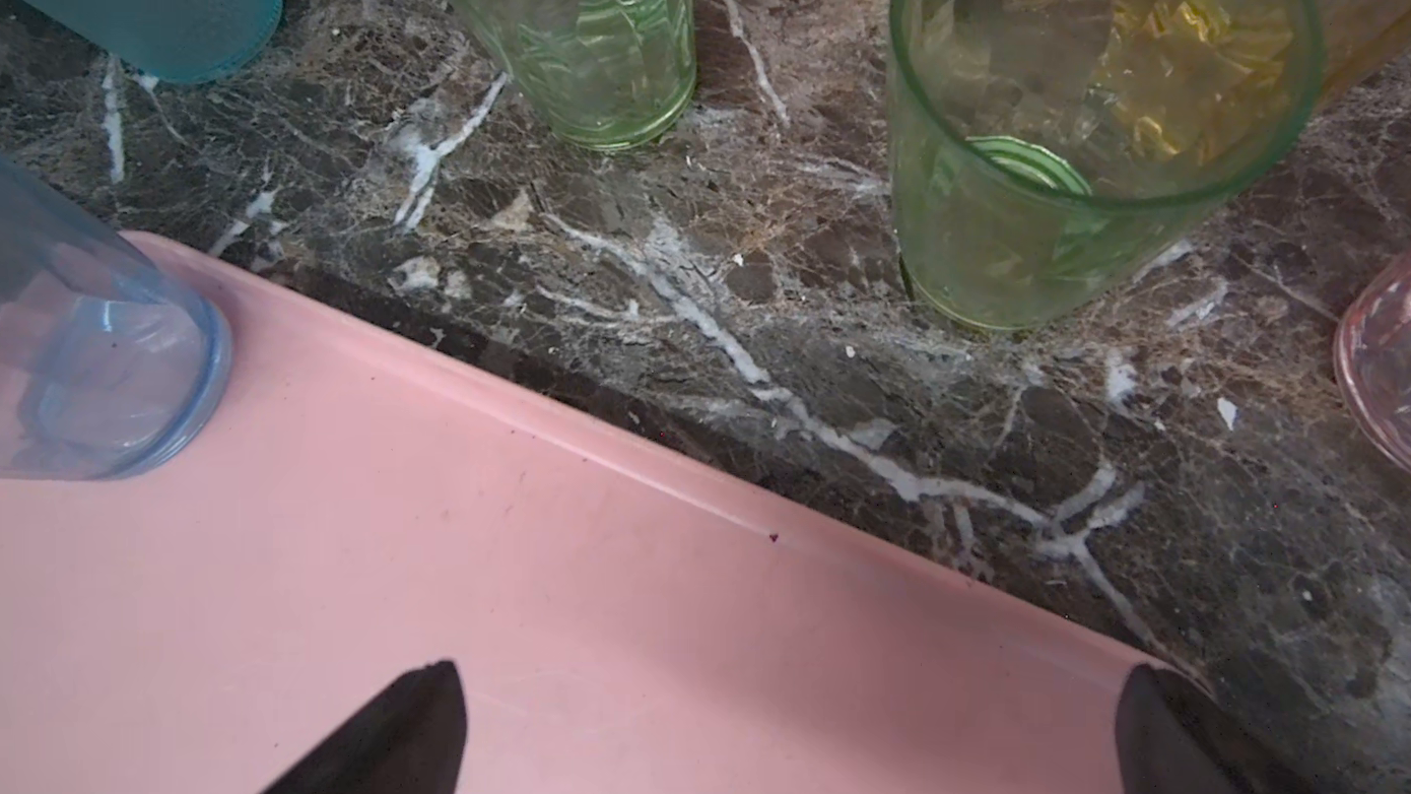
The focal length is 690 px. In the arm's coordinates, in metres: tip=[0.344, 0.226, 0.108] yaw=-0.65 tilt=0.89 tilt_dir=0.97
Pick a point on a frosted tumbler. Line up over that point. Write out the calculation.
Frosted tumbler: pixel (11, 344)
Going straight down, the gripper lands at: (800, 678)
Error right in the image ≈ -0.176 m
Error up in the image ≈ 0.067 m
Image right, in the arm's axes = (cos(yaw), sin(yaw)) = (cos(-0.65), sin(-0.65)) = (0.796, -0.605)
Image up, in the arm's axes = (-sin(yaw), cos(yaw)) = (0.605, 0.796)
Move = error right × image right + error up × image up = -0.176 × (0.796, -0.605) + 0.067 × (0.605, 0.796) = (-0.100, 0.160) m
Target = tip + move = (0.344, 0.226) + (-0.100, 0.160) = (0.244, 0.386) m
Distance to move = √((-0.100)² + 0.160²) = 0.189 m
Lined up before the move (within 0.02 m)? 0.189 ≥ 0.02, so no
